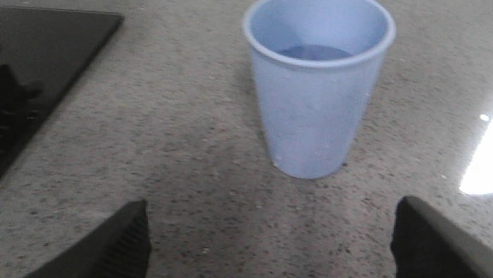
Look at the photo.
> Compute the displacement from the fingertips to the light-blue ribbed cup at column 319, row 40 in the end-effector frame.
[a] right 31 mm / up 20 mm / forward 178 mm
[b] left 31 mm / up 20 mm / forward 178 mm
[a]
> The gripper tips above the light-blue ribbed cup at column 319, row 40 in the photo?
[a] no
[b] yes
[a]
